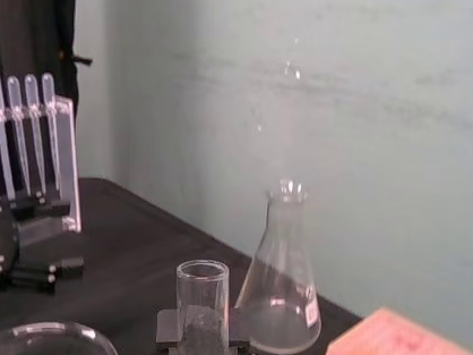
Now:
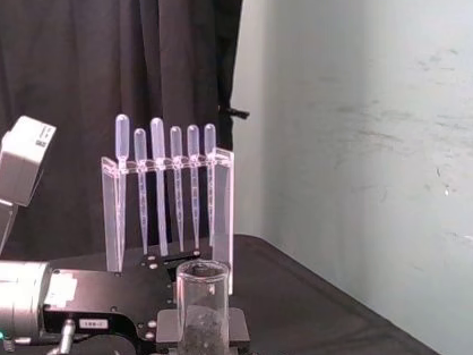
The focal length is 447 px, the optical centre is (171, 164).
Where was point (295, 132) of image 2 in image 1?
[137, 77]
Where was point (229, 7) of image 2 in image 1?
out of view
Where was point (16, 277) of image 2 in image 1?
out of view
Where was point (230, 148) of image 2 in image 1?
[73, 95]
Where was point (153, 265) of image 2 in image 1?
out of view
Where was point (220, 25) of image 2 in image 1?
out of view
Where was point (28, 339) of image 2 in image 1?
out of view
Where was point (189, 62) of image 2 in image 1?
[26, 9]
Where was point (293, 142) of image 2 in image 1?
[135, 87]
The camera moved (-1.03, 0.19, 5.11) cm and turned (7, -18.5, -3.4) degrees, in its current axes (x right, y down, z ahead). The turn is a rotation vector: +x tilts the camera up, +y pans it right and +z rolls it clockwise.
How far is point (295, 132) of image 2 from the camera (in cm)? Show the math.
Same point in image 1: (137, 77)
Lens distortion: small
Without the rotation = (137, 77) rotated by (-7, 18.5, 3.4) degrees = (287, 134)
Shift in x = 287 − 295 = -8 px, too small to triangulate
Depth ≈ 112.7 cm
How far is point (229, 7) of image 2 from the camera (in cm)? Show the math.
Same point in image 1: out of view, so can't triangulate
Depth ≈ 108.7 cm
